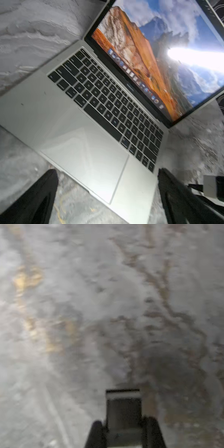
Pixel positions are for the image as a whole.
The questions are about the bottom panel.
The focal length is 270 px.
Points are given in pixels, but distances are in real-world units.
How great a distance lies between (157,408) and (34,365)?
0.186 ft

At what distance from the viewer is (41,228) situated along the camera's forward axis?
0.097m

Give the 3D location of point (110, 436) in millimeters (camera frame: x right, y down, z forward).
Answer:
(0, 31, 100)

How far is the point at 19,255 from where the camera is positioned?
101 millimetres

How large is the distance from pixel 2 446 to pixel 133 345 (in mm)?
72

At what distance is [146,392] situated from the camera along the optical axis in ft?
0.408

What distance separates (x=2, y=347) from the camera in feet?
0.376

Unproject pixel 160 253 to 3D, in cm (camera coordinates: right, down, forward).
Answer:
(1.9, -3.0, 10.1)

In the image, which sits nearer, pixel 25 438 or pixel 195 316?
pixel 195 316

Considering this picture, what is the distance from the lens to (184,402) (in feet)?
0.417

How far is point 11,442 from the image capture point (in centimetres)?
13.2

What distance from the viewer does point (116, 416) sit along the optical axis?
98 mm

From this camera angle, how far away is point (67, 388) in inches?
4.83

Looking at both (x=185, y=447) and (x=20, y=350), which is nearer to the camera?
(x=20, y=350)

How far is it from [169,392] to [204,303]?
4.0 cm

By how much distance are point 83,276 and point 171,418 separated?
73mm
